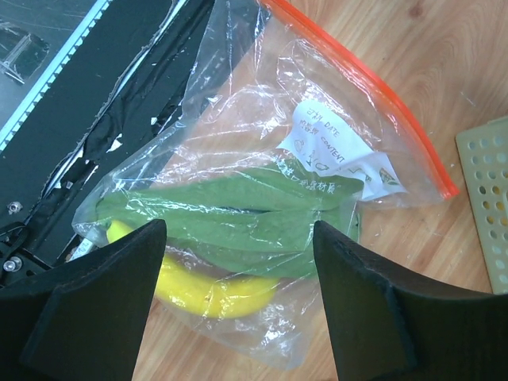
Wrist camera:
The vertical direction in the picture that takes the white label at (321, 140) to the yellow banana at (207, 297) is down.
The side of the image the white label at (321, 140) must move toward to reach the yellow banana at (207, 297) is the left.
